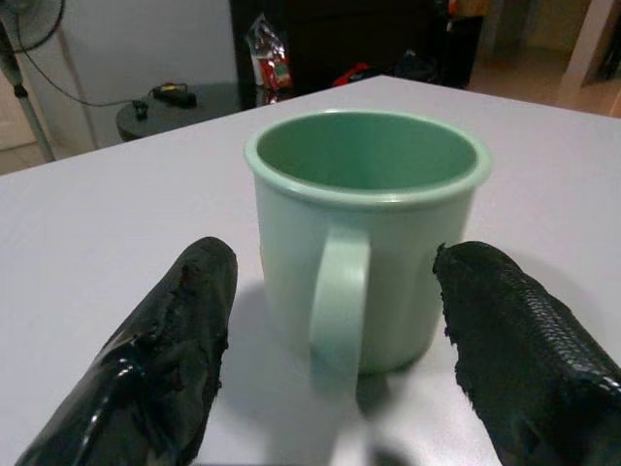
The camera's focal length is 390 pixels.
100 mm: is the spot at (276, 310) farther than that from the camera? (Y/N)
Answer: Y
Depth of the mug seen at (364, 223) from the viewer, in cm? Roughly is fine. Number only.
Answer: 11
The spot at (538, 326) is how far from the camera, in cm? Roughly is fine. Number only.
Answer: 6
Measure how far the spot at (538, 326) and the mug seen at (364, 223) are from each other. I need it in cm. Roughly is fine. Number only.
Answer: 6
